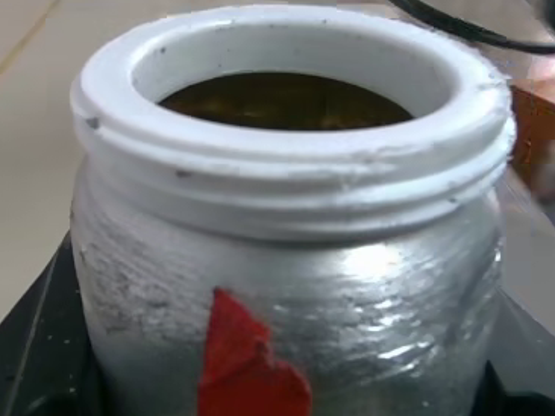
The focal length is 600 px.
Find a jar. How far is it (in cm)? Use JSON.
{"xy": [354, 240], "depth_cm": 5.3}
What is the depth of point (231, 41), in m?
0.07
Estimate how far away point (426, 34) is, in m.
0.07
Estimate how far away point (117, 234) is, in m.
0.06
